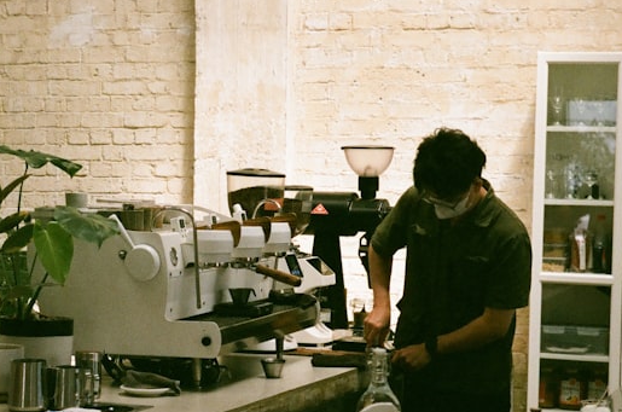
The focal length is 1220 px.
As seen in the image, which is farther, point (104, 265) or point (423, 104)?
point (423, 104)

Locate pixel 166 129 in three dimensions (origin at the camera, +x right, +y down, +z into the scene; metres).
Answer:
(-0.77, -0.40, 6.46)

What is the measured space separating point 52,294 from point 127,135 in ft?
9.61

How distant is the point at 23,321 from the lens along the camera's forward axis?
3.48m

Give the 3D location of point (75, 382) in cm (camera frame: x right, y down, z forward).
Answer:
(-65, 48, 331)

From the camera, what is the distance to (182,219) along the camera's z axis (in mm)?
3744

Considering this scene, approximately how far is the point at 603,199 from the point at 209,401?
283 centimetres

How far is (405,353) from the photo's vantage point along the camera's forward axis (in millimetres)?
3825

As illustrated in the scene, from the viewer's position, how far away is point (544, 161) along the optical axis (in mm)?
5755

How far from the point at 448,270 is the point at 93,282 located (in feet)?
3.64

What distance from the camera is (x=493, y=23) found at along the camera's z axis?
20.5ft

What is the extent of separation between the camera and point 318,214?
220 inches

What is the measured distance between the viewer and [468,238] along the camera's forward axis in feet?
12.6

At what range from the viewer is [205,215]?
4.44 metres

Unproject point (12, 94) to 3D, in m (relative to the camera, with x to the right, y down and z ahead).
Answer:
(-1.65, -0.62, 6.68)

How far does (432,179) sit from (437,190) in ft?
0.14

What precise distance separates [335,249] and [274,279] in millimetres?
1321

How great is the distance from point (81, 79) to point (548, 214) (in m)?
2.58

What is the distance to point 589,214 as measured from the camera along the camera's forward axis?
19.1ft

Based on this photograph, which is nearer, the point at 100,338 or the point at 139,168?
the point at 100,338
